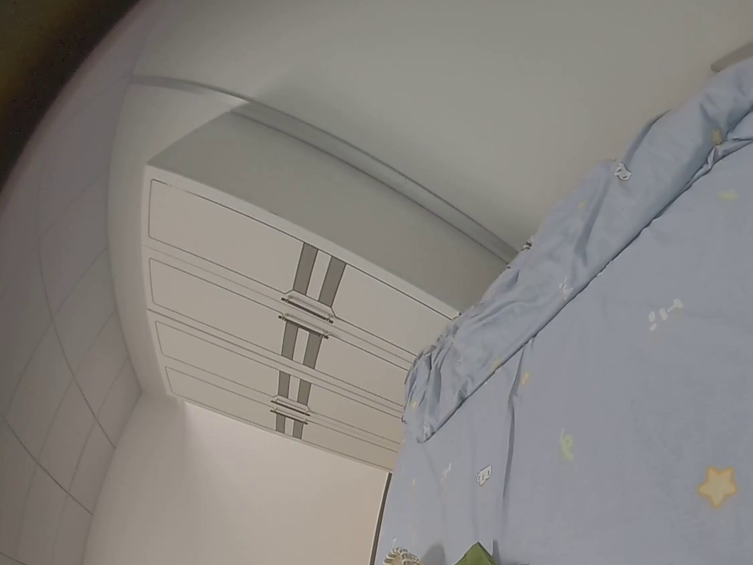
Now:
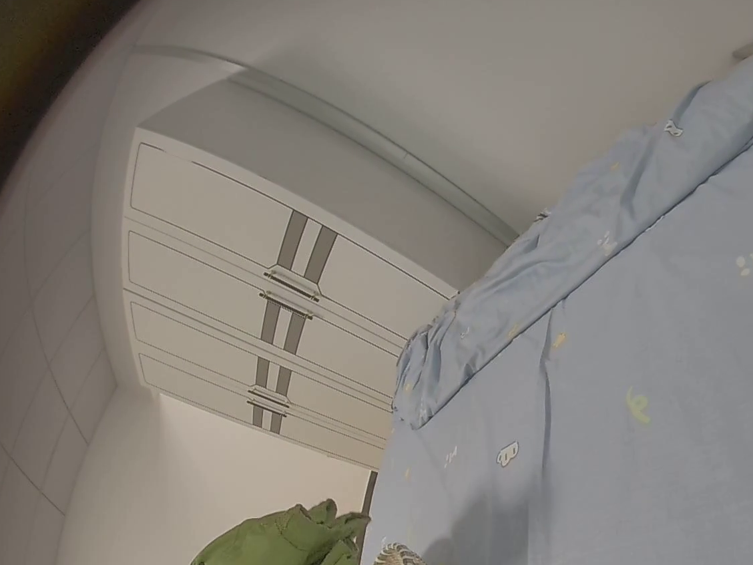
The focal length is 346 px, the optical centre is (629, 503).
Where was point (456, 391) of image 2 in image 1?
[452, 413]
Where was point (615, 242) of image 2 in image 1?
[572, 287]
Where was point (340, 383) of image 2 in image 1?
[357, 394]
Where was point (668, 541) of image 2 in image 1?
[573, 554]
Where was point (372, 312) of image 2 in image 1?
[383, 332]
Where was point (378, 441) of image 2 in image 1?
[393, 446]
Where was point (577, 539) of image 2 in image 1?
[521, 548]
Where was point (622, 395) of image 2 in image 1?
[558, 434]
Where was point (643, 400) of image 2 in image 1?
[570, 440]
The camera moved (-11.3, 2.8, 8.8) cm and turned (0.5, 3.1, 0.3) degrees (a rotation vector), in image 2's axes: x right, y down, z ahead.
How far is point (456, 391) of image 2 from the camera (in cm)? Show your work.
Match in image 1: (452, 413)
Lens distortion: too large to triangulate
Depth ≈ 72.8 cm
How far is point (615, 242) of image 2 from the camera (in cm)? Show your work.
Match in image 1: (572, 287)
Lens distortion: too large to triangulate
Depth ≈ 46.6 cm
